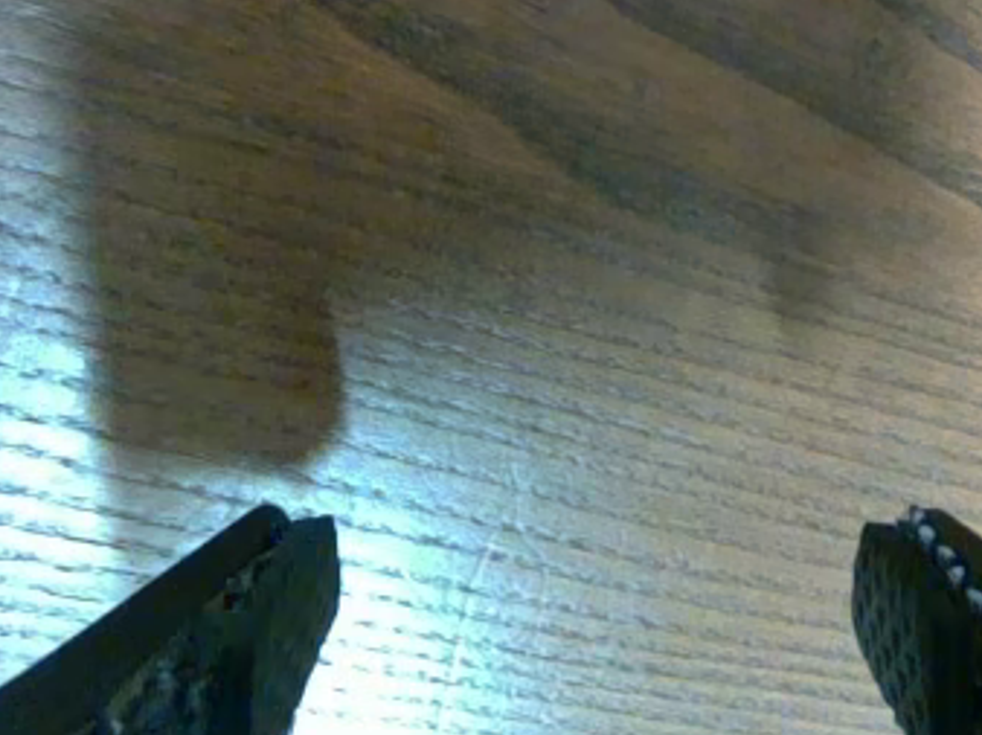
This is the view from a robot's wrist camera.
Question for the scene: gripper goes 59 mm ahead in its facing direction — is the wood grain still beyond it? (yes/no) no
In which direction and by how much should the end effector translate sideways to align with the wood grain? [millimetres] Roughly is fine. left 1
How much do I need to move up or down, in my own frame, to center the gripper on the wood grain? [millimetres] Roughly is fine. up 34
